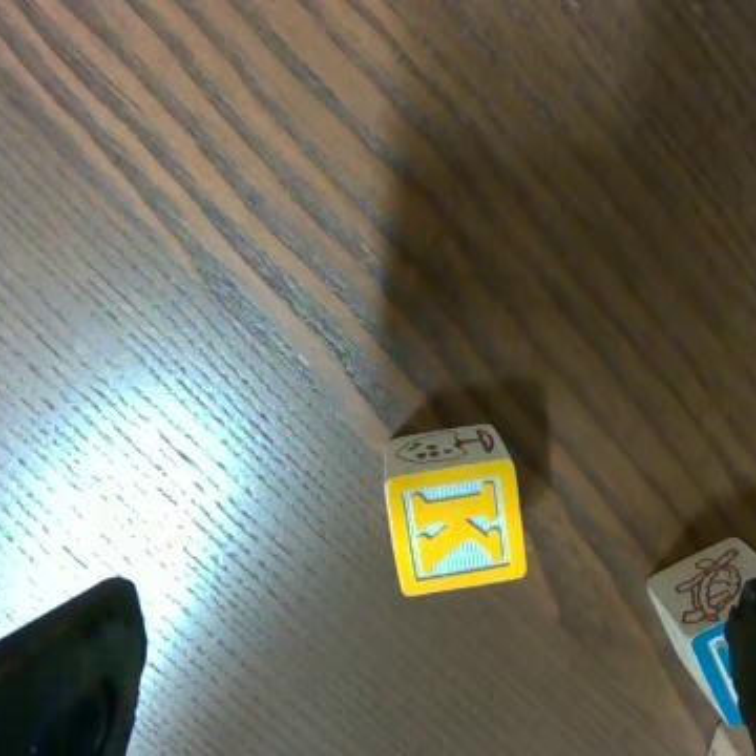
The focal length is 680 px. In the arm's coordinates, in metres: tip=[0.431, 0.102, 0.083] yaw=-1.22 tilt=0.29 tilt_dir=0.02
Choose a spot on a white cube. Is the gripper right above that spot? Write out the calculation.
White cube: pixel (694, 589)
Spot straight below the gripper: (401, 481)
Offset right in the image ≈ 0.080 m
Offset up in the image ≈ -0.038 m
Image right, in the arm's axes = (cos(yaw), sin(yaw)) = (cos(-1.22), sin(-1.22)) = (0.344, -0.939)
Image up, in the arm's axes = (-sin(yaw), cos(yaw)) = (0.939, 0.344)
Move = offset right × image right + offset up × image up = 0.080 × (0.344, -0.939) + (-0.038) × (0.939, 0.344) = (-0.008, -0.088) m
Goal = tip + move = (0.431, 0.102) + (-0.008, -0.088) = (0.423, 0.014) m
Distance to move = √((-0.008)² + (-0.088)²) = 0.088 m
Lined up (within 0.02 m)? 0.088 ≥ 0.02, so no
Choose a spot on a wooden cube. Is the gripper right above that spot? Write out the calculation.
Wooden cube: pixel (452, 492)
Spot straight below the gripper: (401, 481)
Offset right in the image ≈ 0.011 m
Offset up in the image ≈ -0.003 m
Image right, in the arm's axes = (cos(yaw), sin(yaw)) = (cos(-1.22), sin(-1.22)) = (0.344, -0.939)
Image up, in the arm's axes = (-sin(yaw), cos(yaw)) = (0.939, 0.344)
Move = offset right × image right + offset up × image up = 0.011 × (0.344, -0.939) + (-0.003) × (0.939, 0.344) = (0.001, -0.011) m
Goal = tip + move = (0.431, 0.102) + (0.001, -0.011) = (0.432, 0.091) m
Distance to move = √(0.001² + (-0.011)²) = 0.011 m
Lined up (within 0.02 m)? 0.011 < 0.02, so yes
